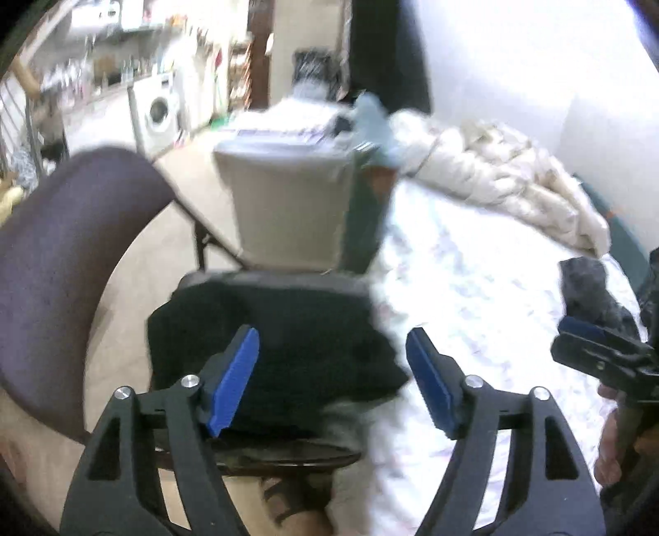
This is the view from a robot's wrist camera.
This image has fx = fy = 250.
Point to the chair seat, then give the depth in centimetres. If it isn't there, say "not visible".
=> (287,455), 23.2 cm
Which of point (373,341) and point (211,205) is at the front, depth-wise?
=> point (373,341)
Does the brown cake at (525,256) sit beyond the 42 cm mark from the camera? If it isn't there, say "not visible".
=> not visible
